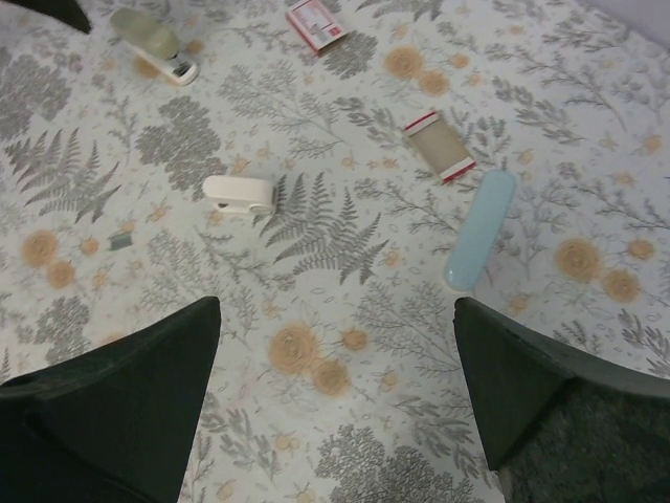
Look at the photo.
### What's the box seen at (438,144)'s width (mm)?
Roughly 41 millimetres.

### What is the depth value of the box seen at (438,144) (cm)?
Roughly 40.1 centimetres.

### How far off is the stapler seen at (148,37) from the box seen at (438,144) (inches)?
Roughly 12.2 inches.

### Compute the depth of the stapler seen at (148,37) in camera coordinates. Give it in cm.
Roughly 40.7 centimetres.

